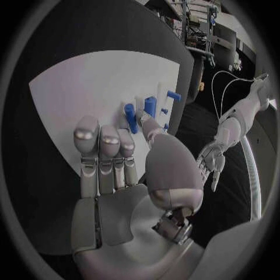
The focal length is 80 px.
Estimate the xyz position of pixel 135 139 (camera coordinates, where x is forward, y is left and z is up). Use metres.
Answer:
(0.195, 0.005, 0.001)

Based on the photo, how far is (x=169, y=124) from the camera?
1.398ft

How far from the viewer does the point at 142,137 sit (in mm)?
217

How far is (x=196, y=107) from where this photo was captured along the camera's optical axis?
2139mm

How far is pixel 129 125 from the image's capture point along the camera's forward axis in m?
0.149

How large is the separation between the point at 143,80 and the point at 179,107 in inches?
16.93

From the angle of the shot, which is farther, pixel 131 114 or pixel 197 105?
pixel 197 105

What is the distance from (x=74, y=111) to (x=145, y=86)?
132 millimetres

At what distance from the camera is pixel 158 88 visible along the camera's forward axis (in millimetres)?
178

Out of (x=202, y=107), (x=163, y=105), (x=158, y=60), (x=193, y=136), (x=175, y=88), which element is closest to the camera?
(x=158, y=60)

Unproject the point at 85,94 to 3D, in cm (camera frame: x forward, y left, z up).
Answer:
(7.6, 6.3, 4.4)

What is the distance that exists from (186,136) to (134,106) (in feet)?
4.854

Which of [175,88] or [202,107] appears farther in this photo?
[202,107]

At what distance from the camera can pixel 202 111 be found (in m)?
1.996

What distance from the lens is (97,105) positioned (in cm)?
9.4

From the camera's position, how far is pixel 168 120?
0.361 m

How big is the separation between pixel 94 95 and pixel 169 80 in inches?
8.90
